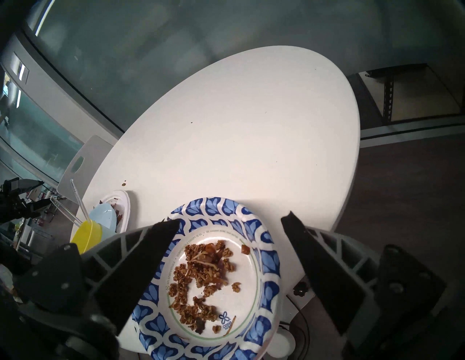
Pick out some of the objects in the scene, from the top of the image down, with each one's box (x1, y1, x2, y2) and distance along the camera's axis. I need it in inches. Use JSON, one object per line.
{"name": "gray plastic chair", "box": [57, 135, 113, 204], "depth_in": 39.3}
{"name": "white plate", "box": [100, 190, 130, 233], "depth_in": 16.0}
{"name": "blue patterned paper plate", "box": [132, 197, 281, 360], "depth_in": 6.3}
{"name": "yellow plastic cup", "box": [71, 220, 102, 254], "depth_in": 9.5}
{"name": "brown granola", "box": [241, 244, 250, 255], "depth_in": 7.5}
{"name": "brown granola", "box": [223, 248, 233, 258], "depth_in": 7.9}
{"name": "brown granola", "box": [232, 282, 241, 292], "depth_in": 6.9}

